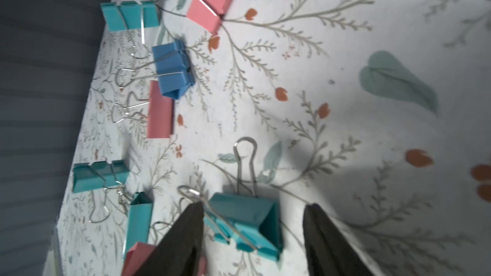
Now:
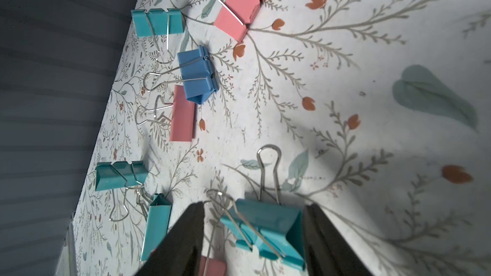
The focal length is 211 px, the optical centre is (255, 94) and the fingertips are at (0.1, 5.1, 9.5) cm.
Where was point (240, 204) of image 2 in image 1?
[218, 199]
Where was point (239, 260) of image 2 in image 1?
[218, 253]
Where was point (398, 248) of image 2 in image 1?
[365, 233]
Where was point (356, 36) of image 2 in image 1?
[326, 23]
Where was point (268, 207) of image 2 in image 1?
[245, 200]
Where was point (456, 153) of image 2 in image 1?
[418, 137]
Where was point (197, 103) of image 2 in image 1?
[174, 98]
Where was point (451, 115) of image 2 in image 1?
[413, 100]
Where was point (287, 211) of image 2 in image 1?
[262, 203]
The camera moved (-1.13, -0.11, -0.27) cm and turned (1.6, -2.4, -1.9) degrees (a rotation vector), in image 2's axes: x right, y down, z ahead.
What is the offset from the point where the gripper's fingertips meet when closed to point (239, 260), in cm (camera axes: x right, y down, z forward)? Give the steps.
Match in image 1: (218, 253)
Lens distortion: small
Without the rotation = (218, 253) rotated by (-1.6, 2.4, 1.9) degrees = (221, 260)
Disparity in x = 221 - 239 = -18 px
Pixels from centre = 221 - 255 = -34 px
Depth = (focal length × move right - pixels from centre × move ahead) / disparity = (211 × (-1.13) - (-34) × (-0.27)) / (-18) = (-238.43 - 9.18) / (-18) = -247.61 / (-18) = 13.8 cm
Right of the camera ≈ -1.0 cm
Down from the camera ≈ 10.2 cm
From the fingertips = (right, down, depth) - fingertips = (-1.0, 10.2, 13.8) - (0.1, 5.1, 9.5) = (-1.1, 5.1, 4.3) cm
Between the fingers? no
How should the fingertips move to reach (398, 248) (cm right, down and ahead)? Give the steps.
Match in image 1: (365, 233)
Lens distortion: small
Without the rotation = (365, 233) rotated by (-1.6, 2.4, 1.9) degrees = (374, 249)
Disparity in x = 374 - 398 = -24 px
Pixels from centre = 374 - 255 = 119 px
Depth = (focal length × move right - pixels from centre × move ahead) / disparity = (211 × (-1.13) - 119 × (-0.27)) / (-24) = (-238.43 - (-32.13)) / (-24) = -206.3 / (-24) = 8.6 cm
Right of the camera ≈ 5.8 cm
Down from the camera ≈ 5.9 cm
From the fingertips = (right, down, depth) - fingertips = (5.8, 5.9, 8.6) - (0.1, 5.1, 9.5) = (5.7, 0.8, -0.9) cm
Between the fingers? no
